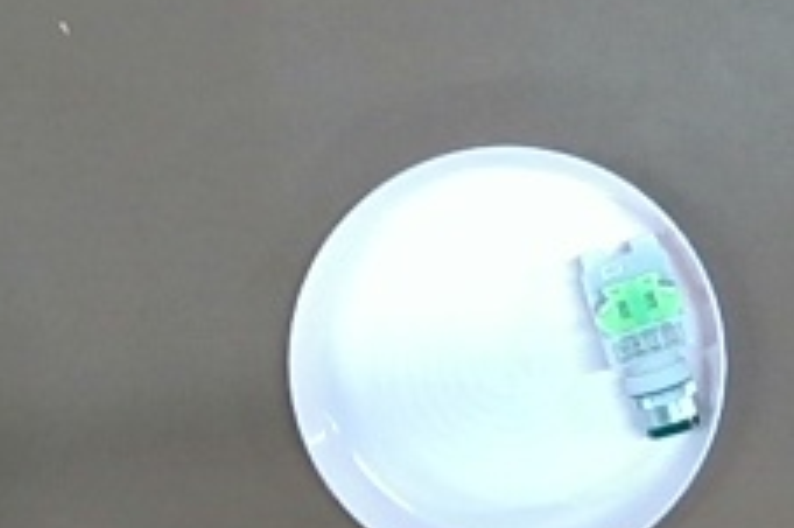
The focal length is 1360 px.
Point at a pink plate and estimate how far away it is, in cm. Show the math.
Location: (452, 407)
Endpoints: (288, 365), (725, 365)
Span in the image = 725 - 288 = 437 px
Real span: about 18.5 cm
Distance = focal length * real span / span in the image = 1360 * 18.5 / 437 = 57.6 cm
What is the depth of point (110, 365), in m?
0.593
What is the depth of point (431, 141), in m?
0.575
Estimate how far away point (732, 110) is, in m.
0.570
